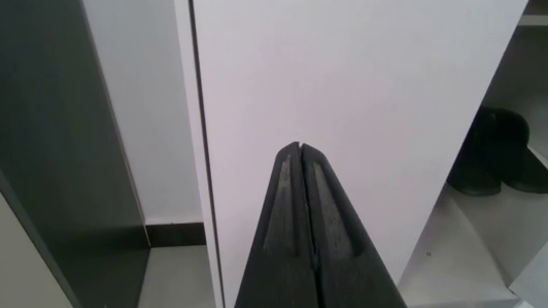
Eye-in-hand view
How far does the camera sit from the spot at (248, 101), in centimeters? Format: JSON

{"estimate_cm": 29}

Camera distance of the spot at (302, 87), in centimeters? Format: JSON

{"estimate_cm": 29}

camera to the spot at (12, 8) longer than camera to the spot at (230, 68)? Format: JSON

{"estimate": true}

